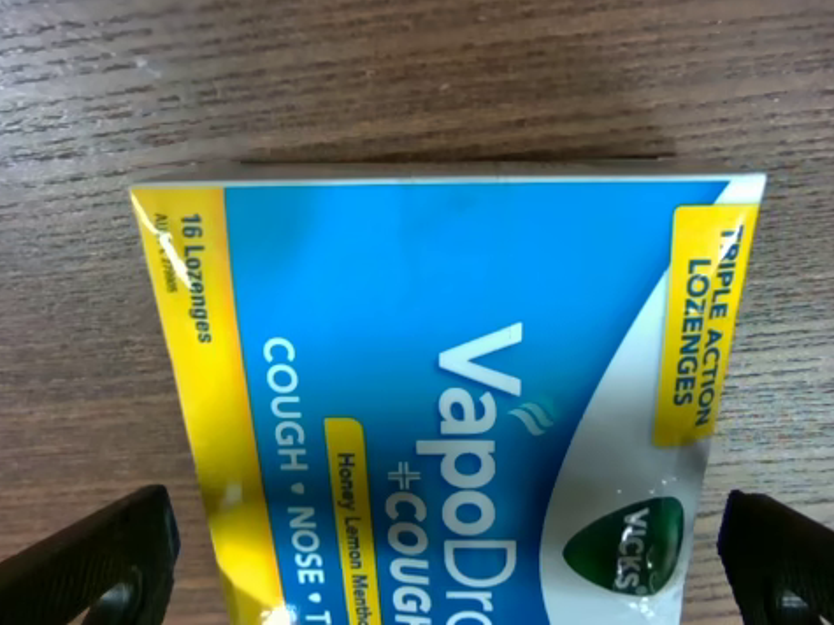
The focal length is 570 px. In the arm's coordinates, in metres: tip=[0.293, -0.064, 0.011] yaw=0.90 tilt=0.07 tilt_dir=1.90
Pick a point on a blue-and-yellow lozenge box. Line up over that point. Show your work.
Blue-and-yellow lozenge box: pixel (453, 434)
Going straight down, the gripper lands at: (462, 515)
Error right in the picture: about -0.001 m
Error up in the picture: about 0.021 m
Picture right, in the arm's axes = (cos(yaw), sin(yaw)) = (cos(0.90), sin(0.90)) = (0.622, 0.783)
Picture up, in the arm's axes = (-sin(yaw), cos(yaw)) = (-0.783, 0.622)
Move = error right * picture right + error up * picture up = -0.001 * (0.622, 0.783) + 0.021 * (-0.783, 0.622) = (-0.017, 0.012) m
New position = tip + move = (0.293, -0.064) + (-0.017, 0.012) = (0.276, -0.052) m
Distance to move = sqrt((-0.017)^2 + 0.012^2) = 0.021 m
Already lined up (within 0.02 m)? 0.021 >= 0.02, so no
